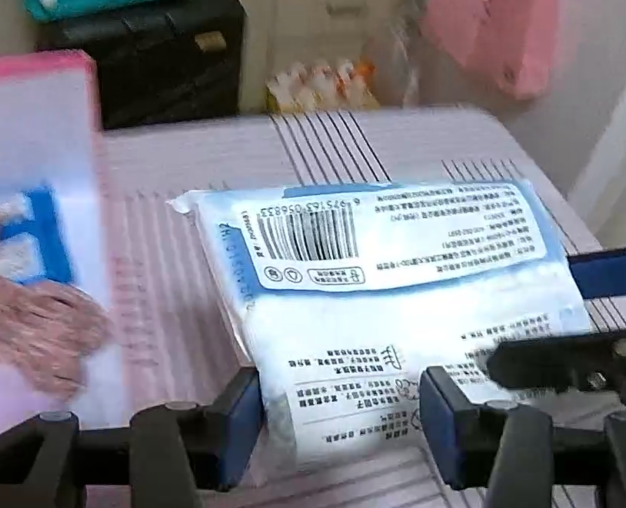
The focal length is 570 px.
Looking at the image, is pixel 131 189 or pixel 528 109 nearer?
pixel 131 189

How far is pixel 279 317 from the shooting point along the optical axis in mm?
169

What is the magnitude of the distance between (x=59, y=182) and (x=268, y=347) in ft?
0.901

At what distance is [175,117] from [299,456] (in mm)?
953

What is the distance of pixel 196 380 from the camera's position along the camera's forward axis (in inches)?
12.40

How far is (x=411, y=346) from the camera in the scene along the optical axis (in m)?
0.173

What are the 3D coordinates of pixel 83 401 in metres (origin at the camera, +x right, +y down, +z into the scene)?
(-0.125, 0.080, 0.287)

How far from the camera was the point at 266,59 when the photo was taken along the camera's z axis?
1.295 meters

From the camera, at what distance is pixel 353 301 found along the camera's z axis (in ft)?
0.578

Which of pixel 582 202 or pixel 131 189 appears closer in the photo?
pixel 131 189

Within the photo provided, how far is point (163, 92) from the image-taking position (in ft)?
3.173

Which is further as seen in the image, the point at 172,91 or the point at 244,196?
the point at 172,91

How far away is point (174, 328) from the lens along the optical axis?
0.335m

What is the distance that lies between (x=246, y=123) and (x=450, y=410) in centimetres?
39.8

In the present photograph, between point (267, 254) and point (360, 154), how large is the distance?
310 millimetres

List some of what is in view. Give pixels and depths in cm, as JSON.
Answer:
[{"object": "white-and-blue soft pack", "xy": [393, 294], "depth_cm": 18.1}, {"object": "black case", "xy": [170, 56], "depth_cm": 92.5}, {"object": "striped tablecloth", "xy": [170, 271], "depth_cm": 36.3}]

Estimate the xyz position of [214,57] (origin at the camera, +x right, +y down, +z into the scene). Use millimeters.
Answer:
(-175, -347, 969)

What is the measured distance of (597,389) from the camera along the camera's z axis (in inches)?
5.85
